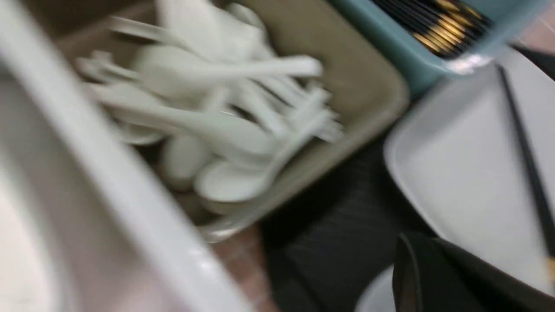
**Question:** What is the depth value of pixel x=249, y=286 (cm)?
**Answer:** Approx. 31.9 centimetres

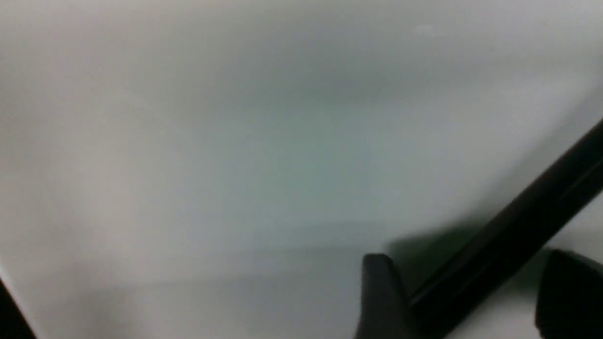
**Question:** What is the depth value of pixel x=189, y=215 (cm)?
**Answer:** Approx. 11.3 centimetres

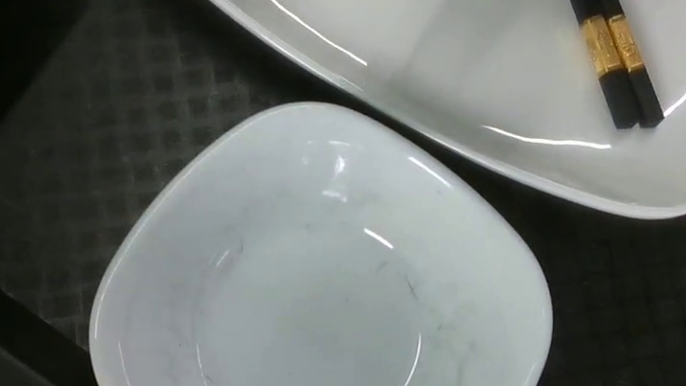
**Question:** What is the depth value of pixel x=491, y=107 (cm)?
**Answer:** Approx. 31.0 centimetres

